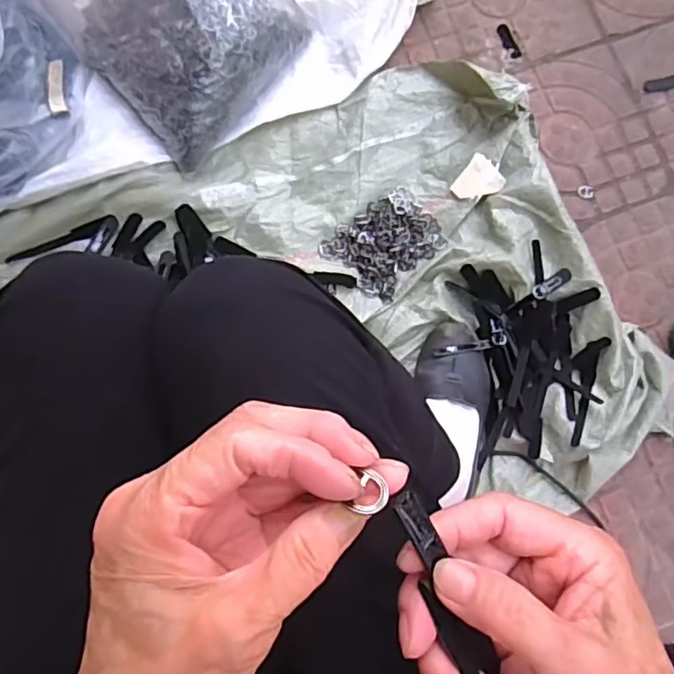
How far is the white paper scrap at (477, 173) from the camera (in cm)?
77.2
